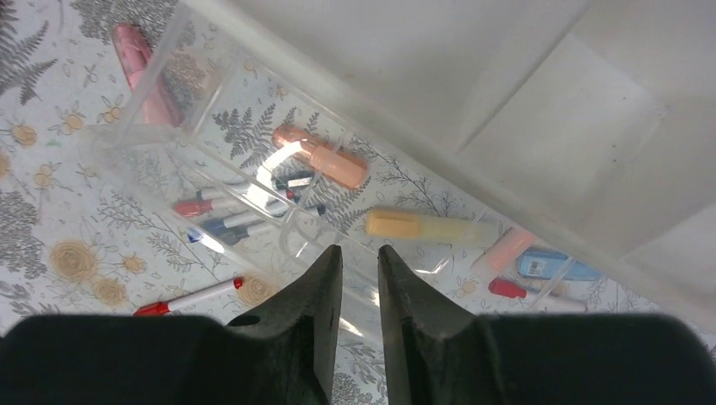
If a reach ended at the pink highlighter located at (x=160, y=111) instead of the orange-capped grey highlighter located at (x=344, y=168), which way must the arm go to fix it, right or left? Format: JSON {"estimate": "right"}
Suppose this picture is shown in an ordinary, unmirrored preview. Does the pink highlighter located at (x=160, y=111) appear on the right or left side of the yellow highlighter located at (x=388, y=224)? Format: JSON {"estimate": "left"}
